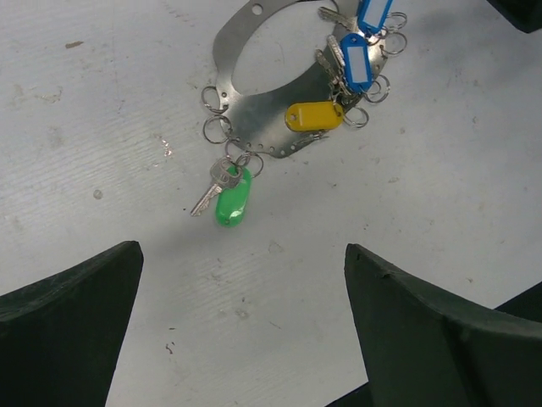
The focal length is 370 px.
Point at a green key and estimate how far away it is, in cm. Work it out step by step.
Position in the image: (233, 198)
Edges: (221, 193), (247, 199)
Apparent span = sqrt((247 - 221)^2 + (199 - 193)^2) = 27 px
Real span ≈ 2.1 cm
Distance from the camera = focal length * real span / apparent span = 370 * 2.1 / 27 = 28.8 cm
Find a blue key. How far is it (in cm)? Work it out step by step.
Position in the image: (355, 47)
Edges: (352, 33), (361, 91)
Apparent span = sqrt((361 - 352)^2 + (91 - 33)^2) = 59 px
Real span ≈ 5.0 cm
Distance from the camera = focal length * real span / apparent span = 370 * 5.0 / 59 = 31.4 cm
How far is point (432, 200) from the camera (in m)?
0.333
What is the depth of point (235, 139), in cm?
29.1
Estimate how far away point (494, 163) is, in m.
0.347
